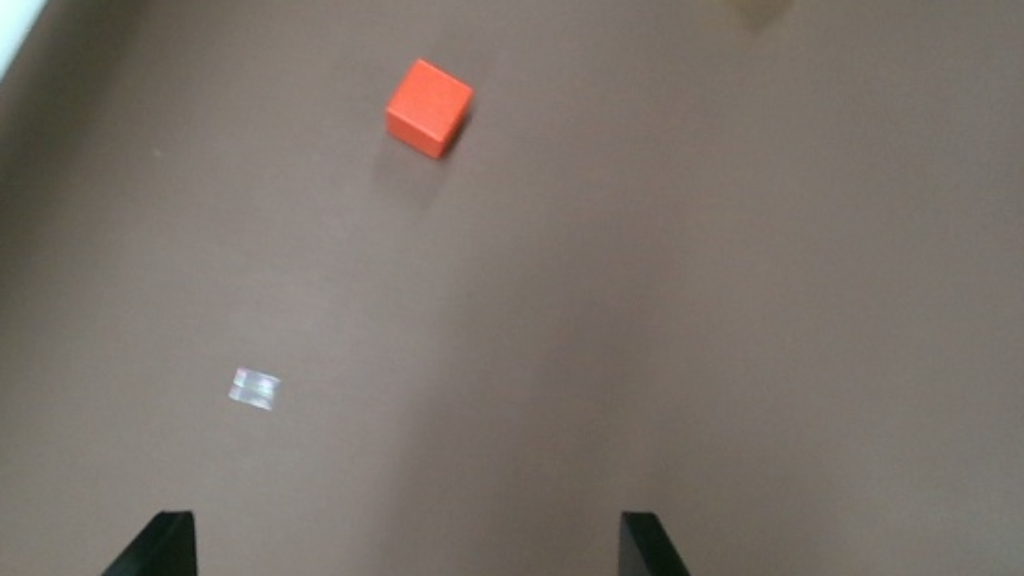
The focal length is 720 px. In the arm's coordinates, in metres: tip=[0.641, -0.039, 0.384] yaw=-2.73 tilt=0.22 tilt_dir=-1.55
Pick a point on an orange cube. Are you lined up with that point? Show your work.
Orange cube: pixel (426, 108)
Spot straight below the gripper: (401, 397)
Offset right in the picture ≈ 0.020 m
Offset up in the picture ≈ 0.214 m
Picture right, in the arm's axes = (cos(yaw), sin(yaw)) = (cos(-2.73), sin(-2.73)) = (-0.916, -0.400)
Picture up, in the arm's axes = (-sin(yaw), cos(yaw)) = (0.400, -0.916)
Move = offset right · picture right + offset up · picture up = 0.020 · (-0.916, -0.400) + 0.214 · (0.400, -0.916) = (0.067, -0.204) m
Target = tip + move = (0.641, -0.039) + (0.067, -0.204) = (0.708, -0.243) m
Length of the move = √(0.067² + (-0.204)²) = 0.215 m
Lined up (within 0.02 m)? 0.215 ≥ 0.02, so no
